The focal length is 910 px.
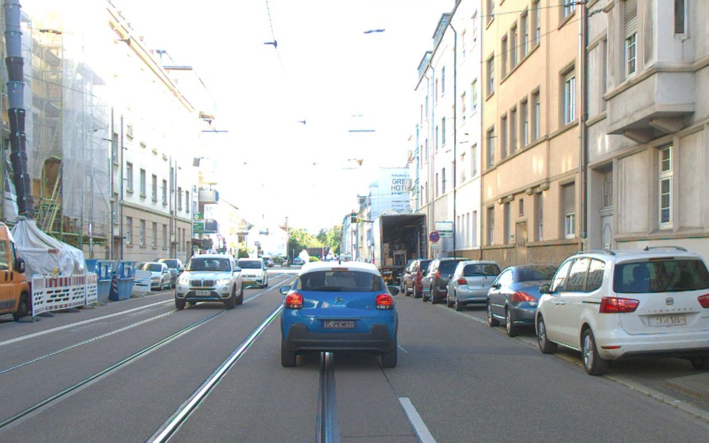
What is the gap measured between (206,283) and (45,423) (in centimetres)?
2013

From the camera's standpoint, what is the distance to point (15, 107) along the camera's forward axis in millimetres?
29122

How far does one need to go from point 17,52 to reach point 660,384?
2388 cm

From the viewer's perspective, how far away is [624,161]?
2388 cm

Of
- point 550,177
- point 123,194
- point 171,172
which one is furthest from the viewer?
point 171,172

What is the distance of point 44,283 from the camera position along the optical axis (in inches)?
975

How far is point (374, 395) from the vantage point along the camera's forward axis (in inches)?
408

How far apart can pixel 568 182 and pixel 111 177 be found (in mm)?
30753

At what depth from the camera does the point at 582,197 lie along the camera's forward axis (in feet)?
89.7

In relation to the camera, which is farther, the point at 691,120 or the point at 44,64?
the point at 44,64

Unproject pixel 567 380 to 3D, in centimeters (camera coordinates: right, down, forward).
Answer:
(291, 207, 1233)

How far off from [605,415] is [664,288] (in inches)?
139

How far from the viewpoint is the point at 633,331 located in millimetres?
12396

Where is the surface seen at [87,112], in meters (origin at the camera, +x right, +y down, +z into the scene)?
(-11.55, -4.50, 39.60)

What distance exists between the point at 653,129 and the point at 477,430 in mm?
14898

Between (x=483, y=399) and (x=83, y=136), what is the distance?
32.0 m

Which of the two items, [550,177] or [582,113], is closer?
[582,113]

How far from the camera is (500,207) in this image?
4042cm

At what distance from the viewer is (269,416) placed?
29.1 feet

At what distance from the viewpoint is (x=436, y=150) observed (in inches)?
2544

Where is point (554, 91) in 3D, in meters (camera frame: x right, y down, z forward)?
(6.82, -4.23, 31.15)

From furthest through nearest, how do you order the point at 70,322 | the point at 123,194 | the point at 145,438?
1. the point at 123,194
2. the point at 70,322
3. the point at 145,438

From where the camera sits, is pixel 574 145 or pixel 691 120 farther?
pixel 574 145
